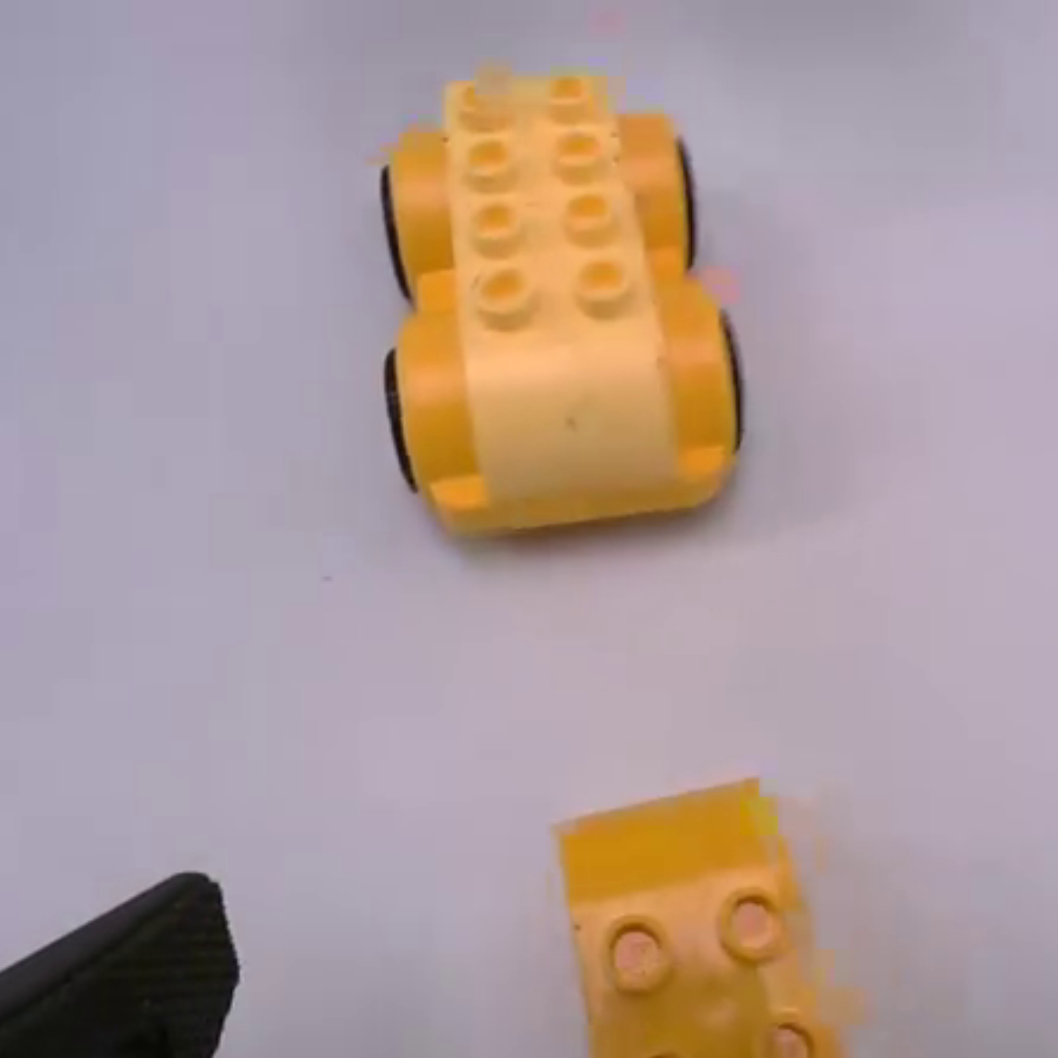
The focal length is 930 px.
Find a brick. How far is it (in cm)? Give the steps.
Location: (708, 959)
Edge pixels: (584, 997), (813, 957)
Size in pixels = sqrt((813 - 584)^2 + (997 - 957)^2) = 232 px
Physical size ≈ 2.9 cm
Distance from the camera = focal length * physical size / size in pixels = 930 * 2.9 / 232 = 11.6 cm
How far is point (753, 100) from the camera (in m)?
0.232
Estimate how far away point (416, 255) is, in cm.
17.2
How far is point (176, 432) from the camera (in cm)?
18.4
